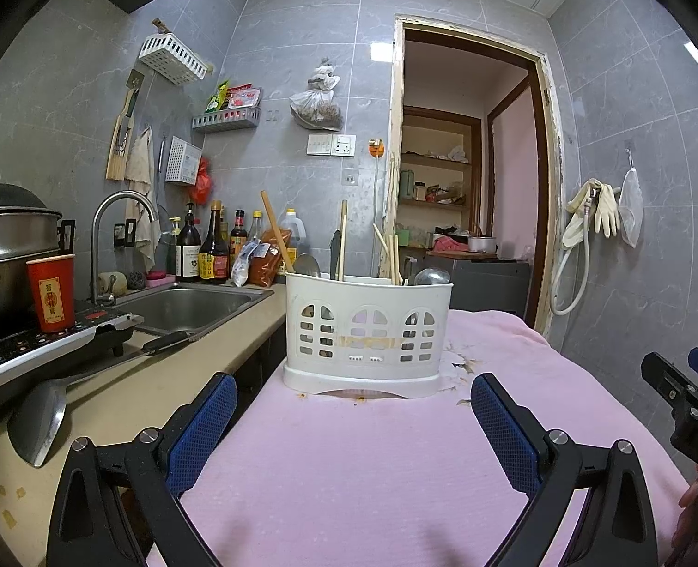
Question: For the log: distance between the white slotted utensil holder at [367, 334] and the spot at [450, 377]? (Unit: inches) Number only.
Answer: 5.8

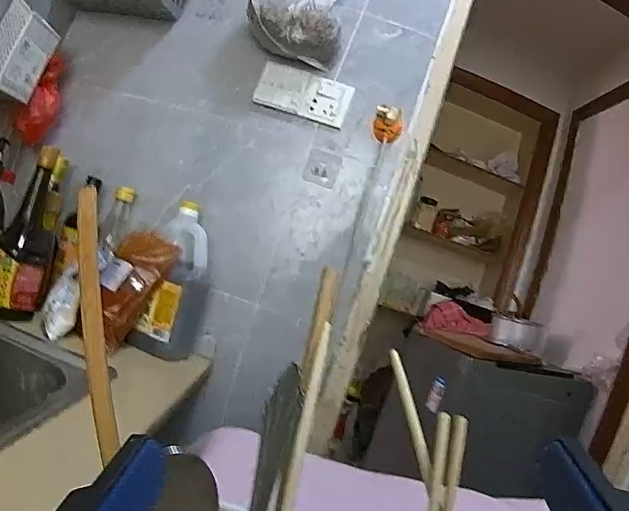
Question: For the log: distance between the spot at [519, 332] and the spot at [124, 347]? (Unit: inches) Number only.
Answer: 51.7

